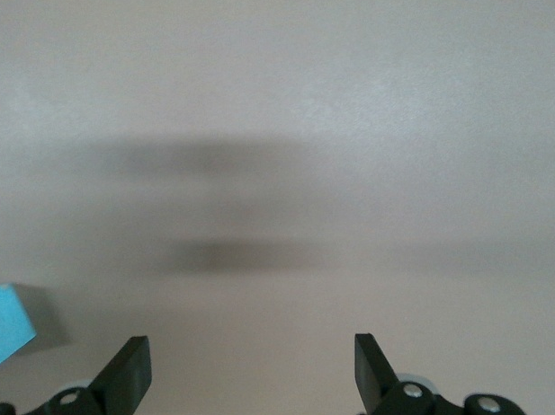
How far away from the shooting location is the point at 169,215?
318mm

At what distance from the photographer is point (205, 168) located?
1.009 feet

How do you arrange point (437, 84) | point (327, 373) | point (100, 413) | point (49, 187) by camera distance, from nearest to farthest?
point (100, 413) < point (437, 84) < point (49, 187) < point (327, 373)

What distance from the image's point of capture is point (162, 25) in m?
0.285

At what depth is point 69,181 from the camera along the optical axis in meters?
0.315

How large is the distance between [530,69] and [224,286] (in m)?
0.319

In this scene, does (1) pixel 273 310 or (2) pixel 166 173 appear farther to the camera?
(1) pixel 273 310

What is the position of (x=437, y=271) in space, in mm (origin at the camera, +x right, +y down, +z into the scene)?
(147, 59, 319)

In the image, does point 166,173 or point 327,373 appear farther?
point 327,373

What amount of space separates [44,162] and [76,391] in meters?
0.274

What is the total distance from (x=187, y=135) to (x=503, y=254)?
0.302 m

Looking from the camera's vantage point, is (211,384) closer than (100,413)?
No

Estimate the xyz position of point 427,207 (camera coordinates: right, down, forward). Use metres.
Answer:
(0.132, 0.000, 0.306)

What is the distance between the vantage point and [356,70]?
28.5cm

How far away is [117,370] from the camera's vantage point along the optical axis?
0.118 meters

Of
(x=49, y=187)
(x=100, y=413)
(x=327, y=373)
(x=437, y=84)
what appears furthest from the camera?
(x=327, y=373)

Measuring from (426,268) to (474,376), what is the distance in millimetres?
128

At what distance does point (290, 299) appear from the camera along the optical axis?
330 millimetres

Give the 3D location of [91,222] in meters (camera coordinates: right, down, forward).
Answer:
(-0.174, 0.014, 0.322)

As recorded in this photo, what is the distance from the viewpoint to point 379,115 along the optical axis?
11.49 inches

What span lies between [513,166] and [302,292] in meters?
0.214

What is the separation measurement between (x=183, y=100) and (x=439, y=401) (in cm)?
27.6

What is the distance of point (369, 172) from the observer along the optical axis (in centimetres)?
30.2
